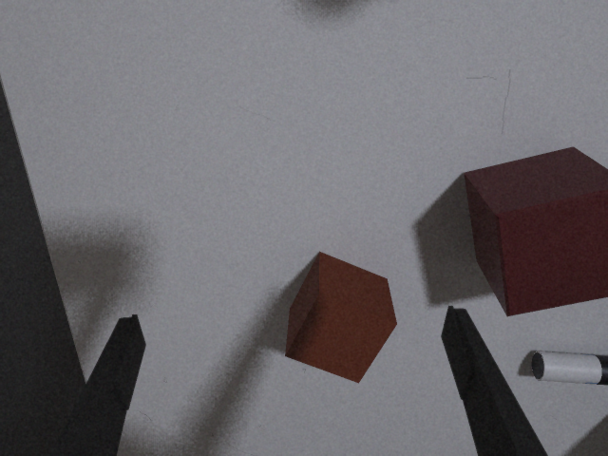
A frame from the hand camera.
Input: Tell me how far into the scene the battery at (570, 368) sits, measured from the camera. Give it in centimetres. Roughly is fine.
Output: 25 cm
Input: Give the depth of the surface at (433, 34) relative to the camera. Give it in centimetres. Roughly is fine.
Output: 19 cm
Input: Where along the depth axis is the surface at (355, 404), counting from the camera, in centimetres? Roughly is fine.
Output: 28 cm
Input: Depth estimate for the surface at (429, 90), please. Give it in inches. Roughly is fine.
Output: 8 in
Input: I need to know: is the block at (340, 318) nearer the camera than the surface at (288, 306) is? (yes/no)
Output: Yes
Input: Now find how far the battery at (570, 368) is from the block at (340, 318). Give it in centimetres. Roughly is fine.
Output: 12 cm
